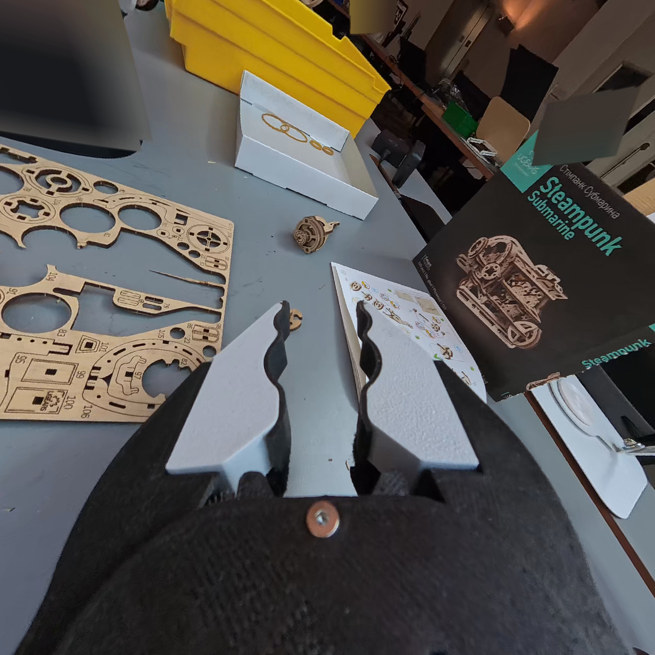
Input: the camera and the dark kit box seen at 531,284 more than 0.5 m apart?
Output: No
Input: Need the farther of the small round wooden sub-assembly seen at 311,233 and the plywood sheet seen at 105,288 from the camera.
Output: small round wooden sub-assembly
